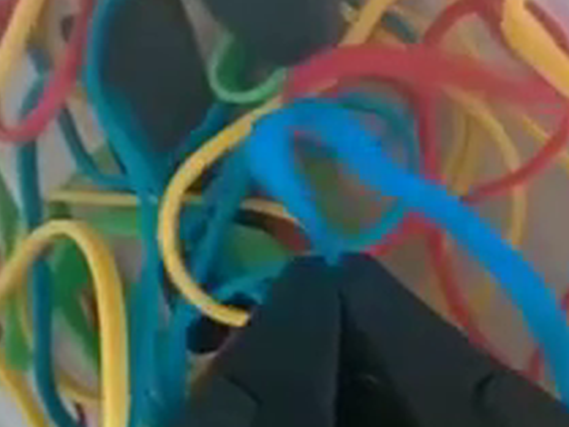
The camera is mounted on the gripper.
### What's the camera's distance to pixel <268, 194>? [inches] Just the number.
5.1

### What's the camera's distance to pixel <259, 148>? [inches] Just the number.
4.9

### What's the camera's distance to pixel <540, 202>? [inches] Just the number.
5.2

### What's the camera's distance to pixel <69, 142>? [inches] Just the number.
5.8

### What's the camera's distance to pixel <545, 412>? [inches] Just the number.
2.8

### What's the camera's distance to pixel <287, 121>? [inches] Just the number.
4.9

